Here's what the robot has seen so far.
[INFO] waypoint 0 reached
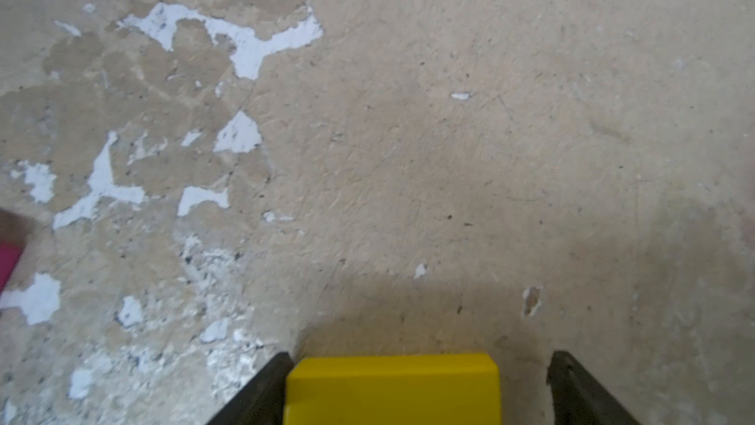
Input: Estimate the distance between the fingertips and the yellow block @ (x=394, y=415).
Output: About 0.6 inches
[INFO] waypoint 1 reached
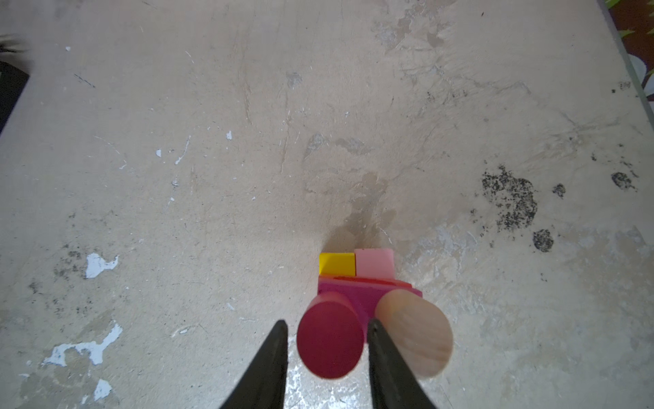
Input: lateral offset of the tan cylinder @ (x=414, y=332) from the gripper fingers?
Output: Right by 1.6 inches
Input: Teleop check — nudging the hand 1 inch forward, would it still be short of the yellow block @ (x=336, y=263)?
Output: Yes
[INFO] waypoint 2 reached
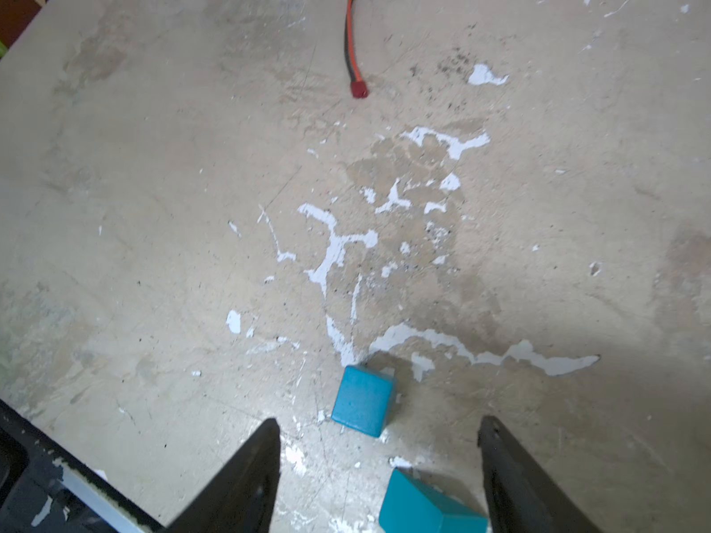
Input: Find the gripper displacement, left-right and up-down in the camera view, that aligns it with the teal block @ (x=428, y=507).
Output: Right by 1.1 inches, then down by 3.6 inches
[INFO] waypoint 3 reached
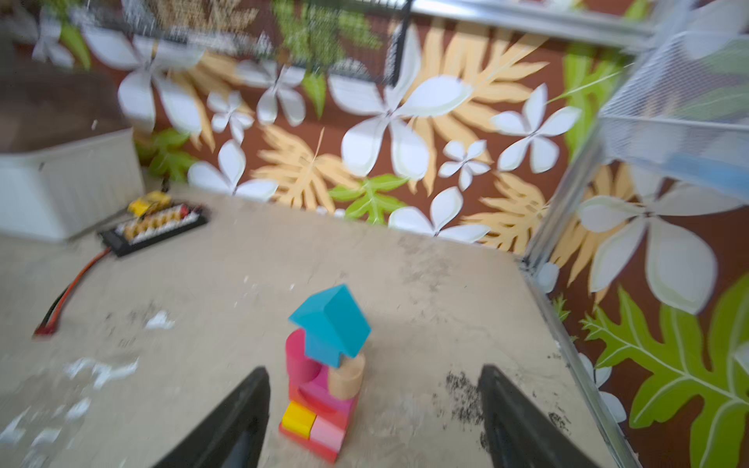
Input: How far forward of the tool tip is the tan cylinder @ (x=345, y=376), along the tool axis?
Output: About 2.9 inches
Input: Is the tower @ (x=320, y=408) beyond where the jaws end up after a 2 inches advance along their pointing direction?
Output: Yes
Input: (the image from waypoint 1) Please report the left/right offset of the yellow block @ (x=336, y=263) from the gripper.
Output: Right by 0.4 inches
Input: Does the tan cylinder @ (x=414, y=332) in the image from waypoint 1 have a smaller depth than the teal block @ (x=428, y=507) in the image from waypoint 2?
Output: Yes
